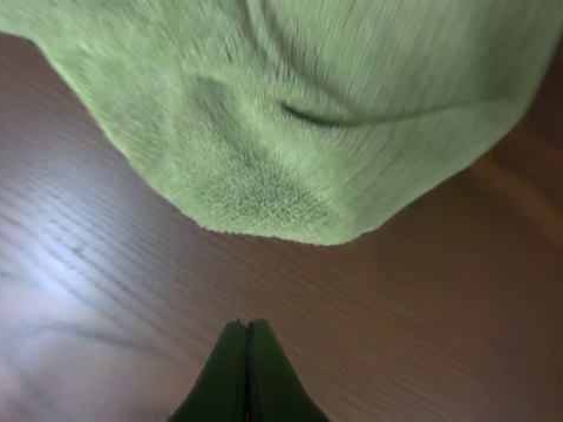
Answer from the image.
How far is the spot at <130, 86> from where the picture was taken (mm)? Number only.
193

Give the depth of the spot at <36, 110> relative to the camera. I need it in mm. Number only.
195

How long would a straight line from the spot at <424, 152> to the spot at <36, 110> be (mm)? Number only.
214

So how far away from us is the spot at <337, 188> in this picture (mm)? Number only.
214

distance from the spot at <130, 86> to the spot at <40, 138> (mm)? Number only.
60

